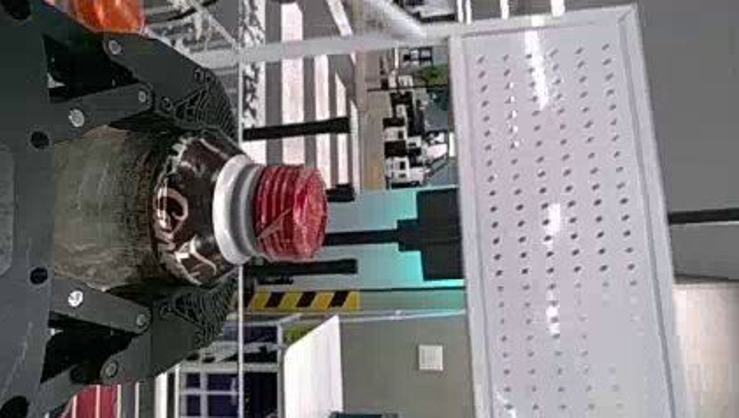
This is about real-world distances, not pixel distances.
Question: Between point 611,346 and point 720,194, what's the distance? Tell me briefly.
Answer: ~98in

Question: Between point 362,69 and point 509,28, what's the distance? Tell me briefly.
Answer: ~277in

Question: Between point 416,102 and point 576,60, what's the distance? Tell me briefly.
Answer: ~377in

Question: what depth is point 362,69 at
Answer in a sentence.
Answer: I'd estimate 276in.

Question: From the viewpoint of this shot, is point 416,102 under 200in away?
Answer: no

